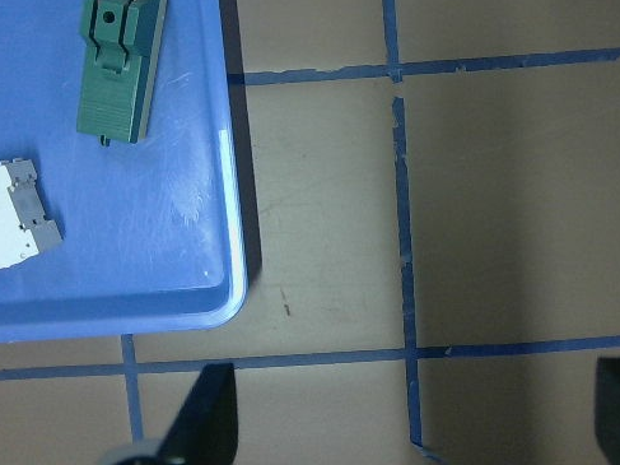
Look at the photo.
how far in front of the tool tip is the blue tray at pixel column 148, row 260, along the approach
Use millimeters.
324 millimeters
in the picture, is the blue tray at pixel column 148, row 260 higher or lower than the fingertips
higher
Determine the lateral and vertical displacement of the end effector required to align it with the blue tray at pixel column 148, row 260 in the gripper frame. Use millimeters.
195 millimeters left / 62 millimeters down
